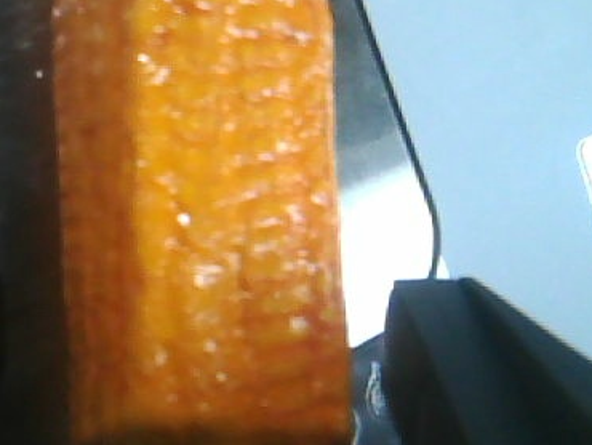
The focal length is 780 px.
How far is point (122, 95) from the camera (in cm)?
10.0
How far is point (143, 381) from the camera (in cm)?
9.2
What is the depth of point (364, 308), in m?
0.153
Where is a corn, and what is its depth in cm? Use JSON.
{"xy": [212, 416], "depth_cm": 9.2}
